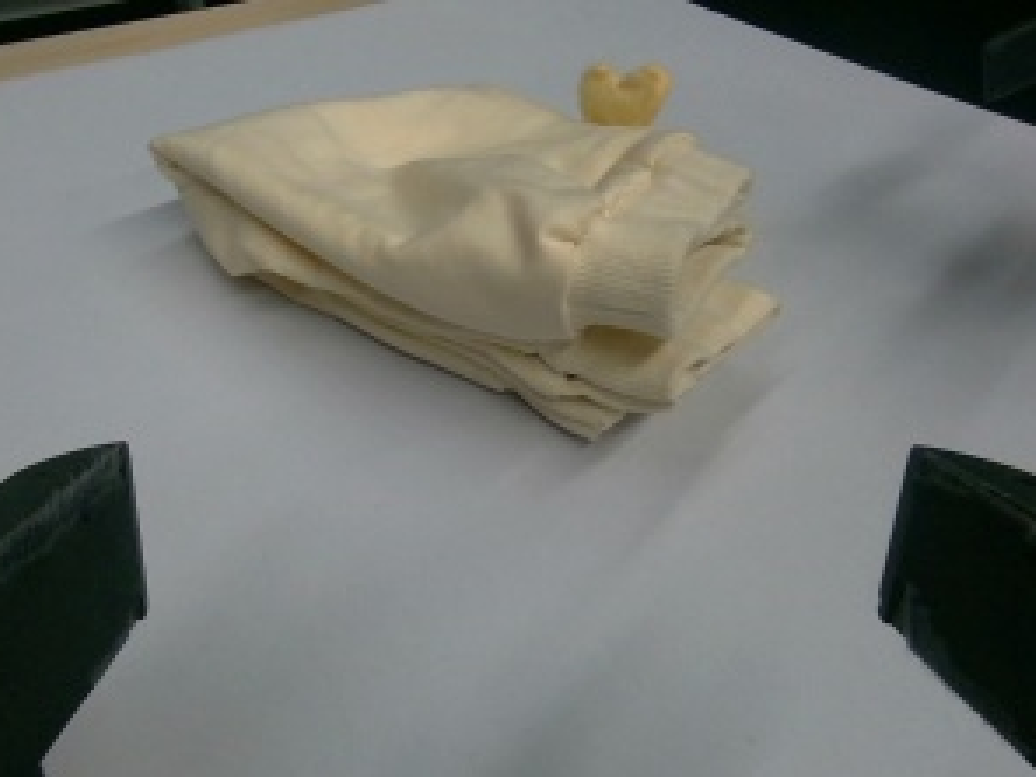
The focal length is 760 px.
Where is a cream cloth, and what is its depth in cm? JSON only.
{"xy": [519, 236], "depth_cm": 20.4}
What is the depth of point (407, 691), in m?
0.184
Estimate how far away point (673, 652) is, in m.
0.197
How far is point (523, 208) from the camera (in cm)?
20.7
